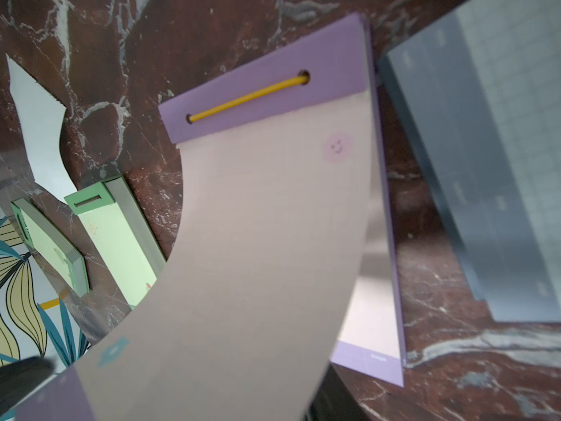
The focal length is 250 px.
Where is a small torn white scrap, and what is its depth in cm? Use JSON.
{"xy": [41, 111], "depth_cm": 22.6}
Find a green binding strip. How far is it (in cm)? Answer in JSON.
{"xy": [94, 197], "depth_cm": 20.1}
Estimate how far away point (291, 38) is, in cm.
9.4
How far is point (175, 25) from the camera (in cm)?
11.9
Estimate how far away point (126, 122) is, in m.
0.170
